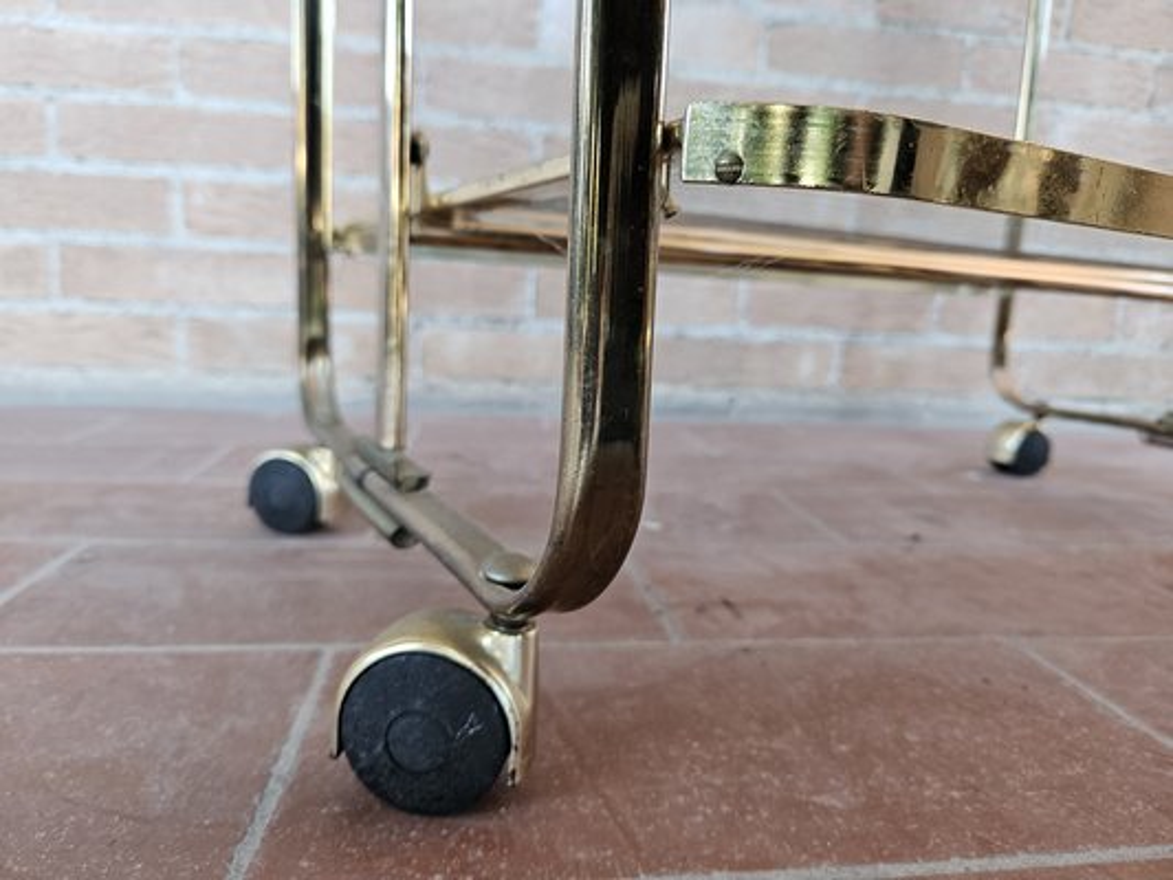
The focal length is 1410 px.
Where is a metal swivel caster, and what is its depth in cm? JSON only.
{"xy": [439, 711], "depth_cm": 35.2}
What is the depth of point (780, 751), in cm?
39.3
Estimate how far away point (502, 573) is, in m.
0.365
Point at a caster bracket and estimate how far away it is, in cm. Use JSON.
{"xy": [472, 656], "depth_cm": 35.5}
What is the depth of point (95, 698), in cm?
41.2
